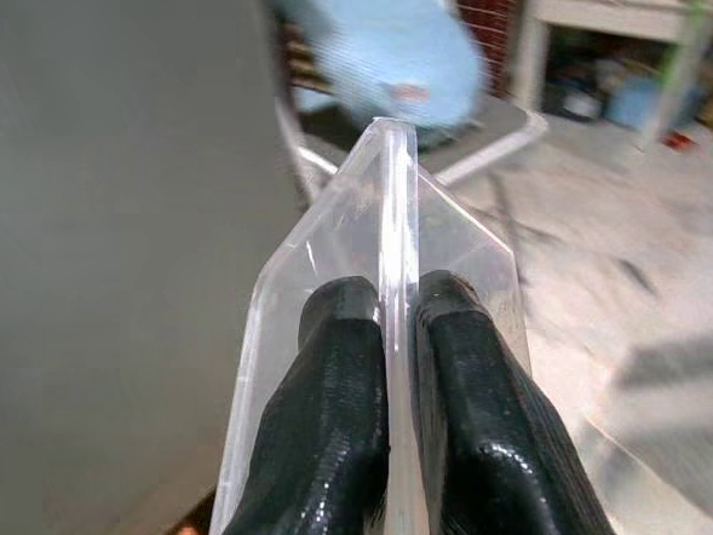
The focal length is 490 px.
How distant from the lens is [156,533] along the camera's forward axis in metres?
0.575

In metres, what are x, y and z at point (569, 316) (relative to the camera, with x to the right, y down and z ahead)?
(0.458, 0.105, 1.052)

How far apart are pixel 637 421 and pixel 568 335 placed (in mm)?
202

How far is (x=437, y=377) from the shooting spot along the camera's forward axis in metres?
0.067

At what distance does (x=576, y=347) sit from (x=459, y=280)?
1.002 metres

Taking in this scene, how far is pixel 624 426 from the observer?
2.920 feet

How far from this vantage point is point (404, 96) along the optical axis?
30.03 inches

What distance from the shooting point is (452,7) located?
0.846 m

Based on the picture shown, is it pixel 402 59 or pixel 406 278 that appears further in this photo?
pixel 402 59

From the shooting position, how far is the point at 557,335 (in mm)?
1021

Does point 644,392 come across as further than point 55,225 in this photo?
Yes

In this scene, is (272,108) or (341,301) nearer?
(341,301)

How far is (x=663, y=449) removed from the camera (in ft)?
2.834

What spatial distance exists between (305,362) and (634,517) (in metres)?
0.955

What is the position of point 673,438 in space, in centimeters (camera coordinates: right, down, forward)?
(56.7, 30.7, 87.4)

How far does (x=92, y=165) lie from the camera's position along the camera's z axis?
330 millimetres
